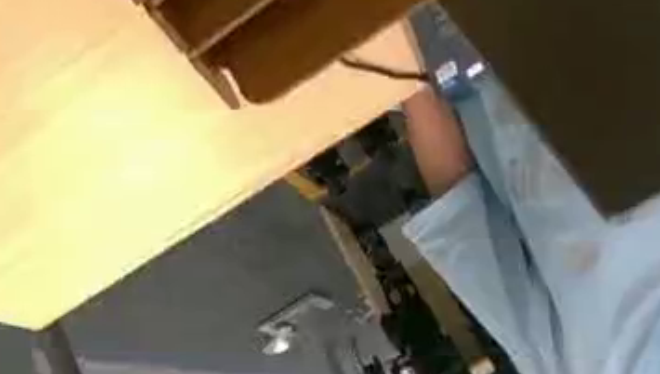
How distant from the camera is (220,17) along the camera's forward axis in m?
0.298

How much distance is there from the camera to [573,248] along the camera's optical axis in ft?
2.976

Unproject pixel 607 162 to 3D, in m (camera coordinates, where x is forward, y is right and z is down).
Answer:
(0.323, 0.101, -0.007)

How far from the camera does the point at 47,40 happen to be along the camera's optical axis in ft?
1.415

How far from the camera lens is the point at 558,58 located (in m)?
0.362

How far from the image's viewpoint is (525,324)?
0.929 metres

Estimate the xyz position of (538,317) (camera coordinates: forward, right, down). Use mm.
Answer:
(924, 225, 146)

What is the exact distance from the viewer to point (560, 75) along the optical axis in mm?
357

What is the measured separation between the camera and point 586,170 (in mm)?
326

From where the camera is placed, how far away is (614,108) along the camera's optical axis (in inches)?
13.20

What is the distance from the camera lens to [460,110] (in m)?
0.982

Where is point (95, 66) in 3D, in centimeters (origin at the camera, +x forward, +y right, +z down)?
(46.9, -13.8, -7.1)
